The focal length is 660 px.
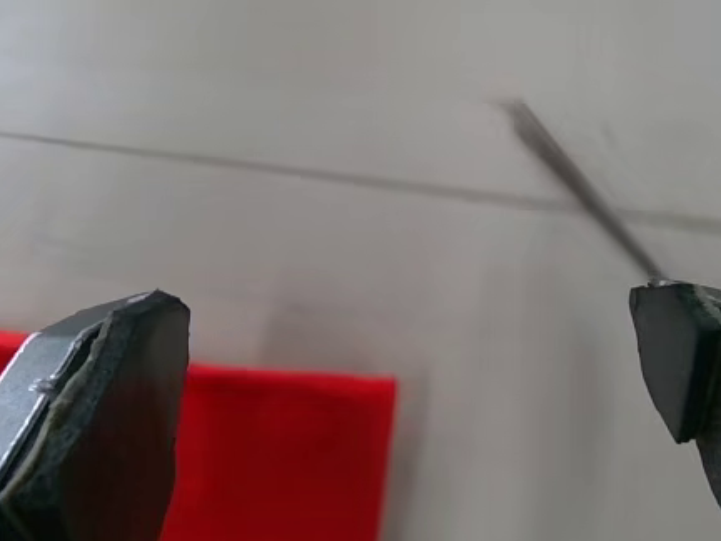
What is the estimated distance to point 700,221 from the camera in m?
0.147

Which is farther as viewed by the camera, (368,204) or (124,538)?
(368,204)

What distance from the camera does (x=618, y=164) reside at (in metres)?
0.154

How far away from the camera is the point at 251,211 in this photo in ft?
0.505

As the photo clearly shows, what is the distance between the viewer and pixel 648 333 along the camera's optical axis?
99mm

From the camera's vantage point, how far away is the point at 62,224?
15.9cm

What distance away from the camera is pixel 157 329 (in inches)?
3.37

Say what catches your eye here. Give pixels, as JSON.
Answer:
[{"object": "t-shirt", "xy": [304, 423]}]

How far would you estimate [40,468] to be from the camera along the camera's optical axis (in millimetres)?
58

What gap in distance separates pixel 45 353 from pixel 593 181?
0.124 metres

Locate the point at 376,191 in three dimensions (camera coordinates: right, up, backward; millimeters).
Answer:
(4, 19, -155)

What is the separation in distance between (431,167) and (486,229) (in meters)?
0.020

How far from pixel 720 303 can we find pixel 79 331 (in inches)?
3.10

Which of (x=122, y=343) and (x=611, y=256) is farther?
(x=611, y=256)

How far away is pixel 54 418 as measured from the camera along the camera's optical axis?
0.062 m

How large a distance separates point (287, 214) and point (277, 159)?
1.5cm

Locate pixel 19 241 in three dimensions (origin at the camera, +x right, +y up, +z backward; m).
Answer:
(-0.083, 0.007, -0.158)

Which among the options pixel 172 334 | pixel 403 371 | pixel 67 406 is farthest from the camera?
pixel 403 371
